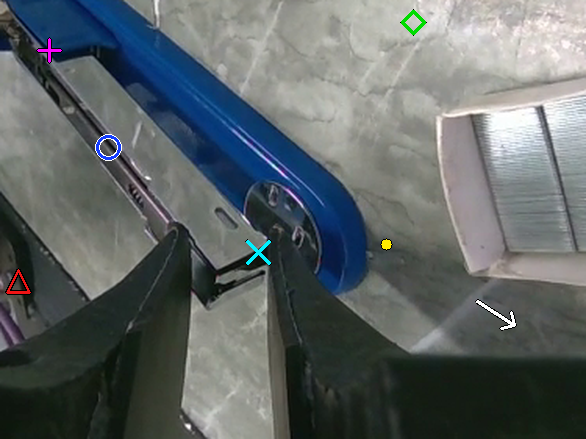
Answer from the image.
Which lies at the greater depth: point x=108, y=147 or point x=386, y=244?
Probably point x=108, y=147.
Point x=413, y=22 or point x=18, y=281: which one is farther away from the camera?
Point x=18, y=281 is the farther one.
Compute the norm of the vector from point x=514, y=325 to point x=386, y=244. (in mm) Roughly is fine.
About 33 mm apart.
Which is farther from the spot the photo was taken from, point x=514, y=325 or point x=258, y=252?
Point x=258, y=252, by depth.
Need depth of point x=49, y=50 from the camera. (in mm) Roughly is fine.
Maybe 179 mm.
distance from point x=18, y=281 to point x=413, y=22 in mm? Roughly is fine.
Estimated: 359 mm.
